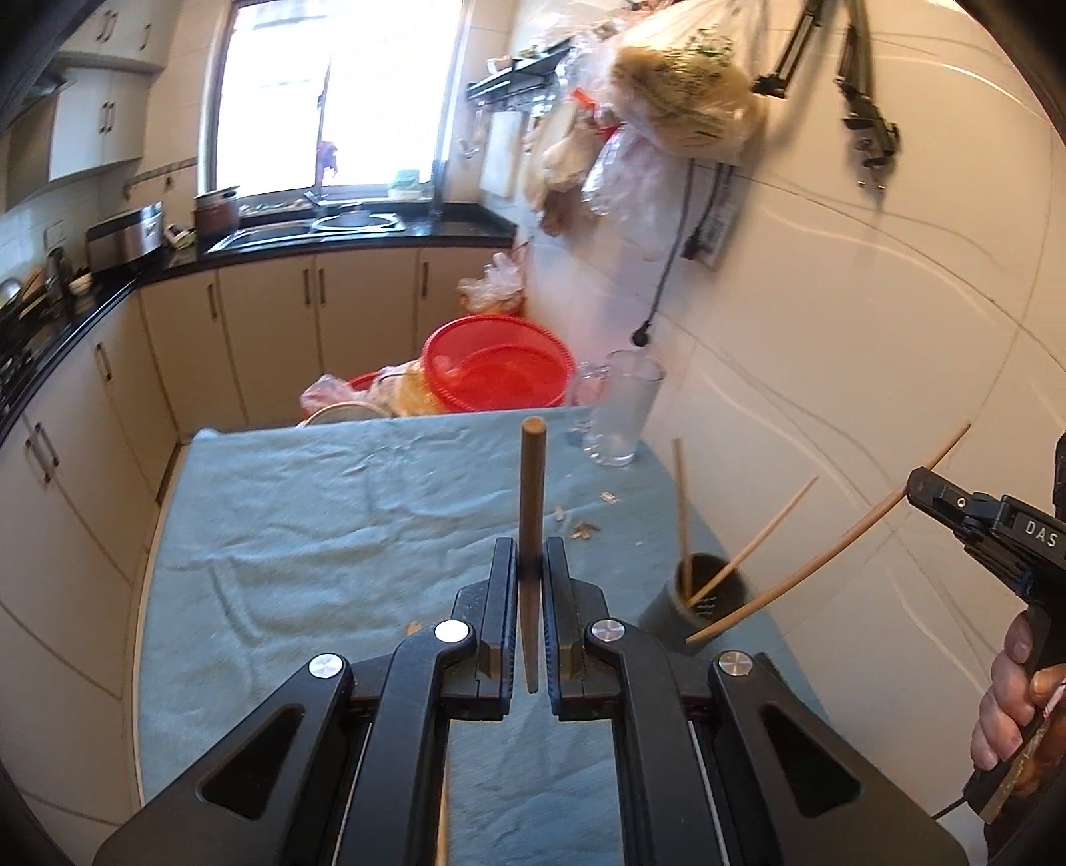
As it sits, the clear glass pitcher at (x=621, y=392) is 5.7in tall.
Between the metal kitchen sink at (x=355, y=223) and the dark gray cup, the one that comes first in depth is the dark gray cup.
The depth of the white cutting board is 50.8in.
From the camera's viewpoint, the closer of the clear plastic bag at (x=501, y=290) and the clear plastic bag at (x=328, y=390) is the clear plastic bag at (x=328, y=390).
